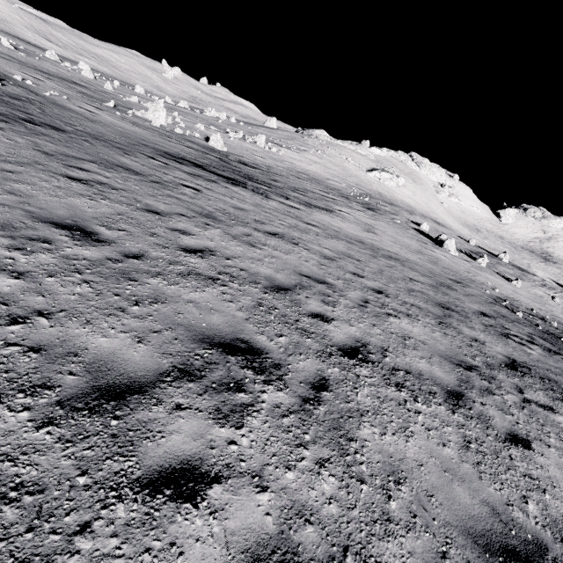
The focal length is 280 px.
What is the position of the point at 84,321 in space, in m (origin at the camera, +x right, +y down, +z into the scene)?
(-2.53, 0.51, 3.62)

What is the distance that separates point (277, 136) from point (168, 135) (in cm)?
3746

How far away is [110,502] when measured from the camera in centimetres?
221

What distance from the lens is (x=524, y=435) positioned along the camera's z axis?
17.2 feet

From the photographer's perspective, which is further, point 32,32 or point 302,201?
point 32,32

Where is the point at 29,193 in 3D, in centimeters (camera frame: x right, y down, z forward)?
(-531, -186, 593)

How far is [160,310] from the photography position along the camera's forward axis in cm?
433

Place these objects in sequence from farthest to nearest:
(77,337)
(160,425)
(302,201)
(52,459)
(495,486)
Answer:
(302,201), (495,486), (77,337), (160,425), (52,459)

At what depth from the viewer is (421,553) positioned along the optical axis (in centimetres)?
278

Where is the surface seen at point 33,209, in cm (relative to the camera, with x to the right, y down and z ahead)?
(-479, -139, 544)

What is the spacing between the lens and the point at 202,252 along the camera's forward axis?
6.65m

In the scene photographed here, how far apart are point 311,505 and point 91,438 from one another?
85.8 inches

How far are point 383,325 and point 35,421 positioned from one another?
254 inches

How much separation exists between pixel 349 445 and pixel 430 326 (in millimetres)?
5747

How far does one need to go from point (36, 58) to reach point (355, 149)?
65230 millimetres

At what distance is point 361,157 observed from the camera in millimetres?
69312

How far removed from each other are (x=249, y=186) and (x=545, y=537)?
53.3ft

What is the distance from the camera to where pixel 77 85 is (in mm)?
26016

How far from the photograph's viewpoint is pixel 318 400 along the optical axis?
13.1ft

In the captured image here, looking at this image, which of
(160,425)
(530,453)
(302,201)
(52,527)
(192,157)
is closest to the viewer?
(52,527)

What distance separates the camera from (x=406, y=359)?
5.98m

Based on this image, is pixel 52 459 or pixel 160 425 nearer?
pixel 52 459

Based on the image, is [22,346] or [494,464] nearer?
[22,346]
